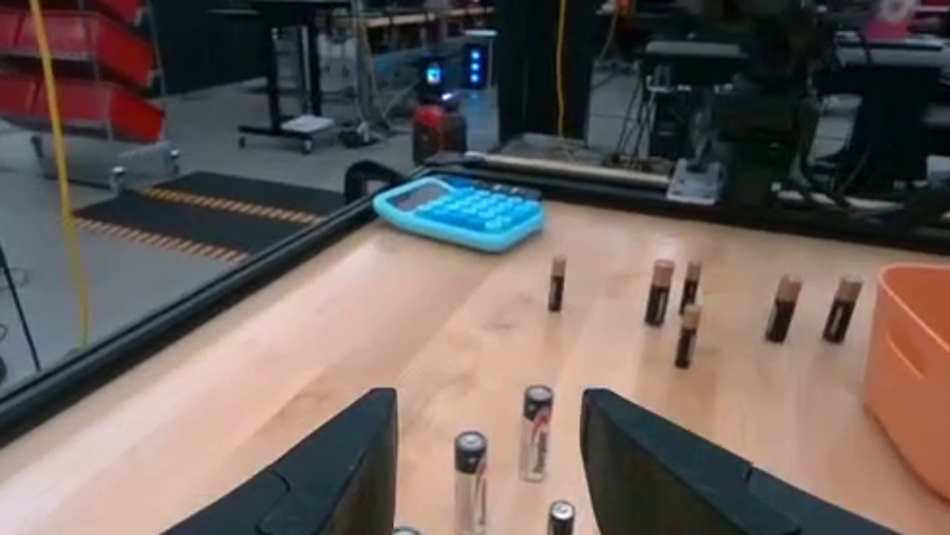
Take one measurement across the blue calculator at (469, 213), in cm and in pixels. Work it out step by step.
Actual span ≈ 17.1 cm
Endpoints: (375, 199), (541, 225)
Span in pixels = √((541 − 375)² + (225 − 199)²) = 168 px
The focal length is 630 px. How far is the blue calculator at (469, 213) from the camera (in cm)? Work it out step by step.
Distance = focal length × actual span / span in pixels = 630 × 17.1 / 168 = 64.1 cm
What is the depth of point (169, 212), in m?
3.229
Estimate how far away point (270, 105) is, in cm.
468.5
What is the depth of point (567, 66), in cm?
420.0
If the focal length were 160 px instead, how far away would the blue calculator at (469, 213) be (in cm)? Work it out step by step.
Distance = focal length × actual span / span in pixels = 160 × 17.1 / 168 = 16.3 cm
